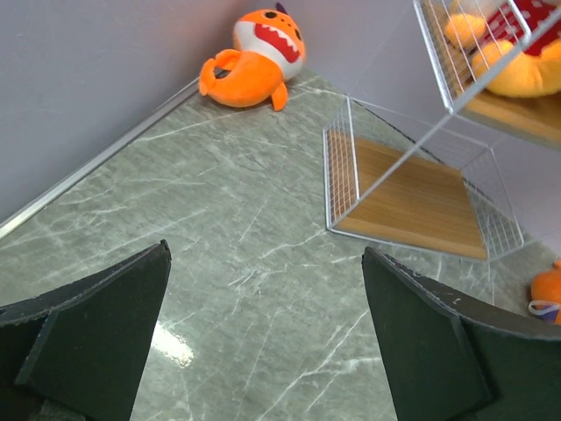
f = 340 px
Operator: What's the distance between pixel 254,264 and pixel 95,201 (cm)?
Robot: 20.1 centimeters
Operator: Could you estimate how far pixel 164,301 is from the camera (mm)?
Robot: 371 millimeters
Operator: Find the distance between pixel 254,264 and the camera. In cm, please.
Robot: 42.9 centimeters
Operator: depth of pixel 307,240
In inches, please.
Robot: 18.7 inches
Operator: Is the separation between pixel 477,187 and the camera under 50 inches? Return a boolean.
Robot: True
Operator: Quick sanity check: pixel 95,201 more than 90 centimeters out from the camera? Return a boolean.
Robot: False
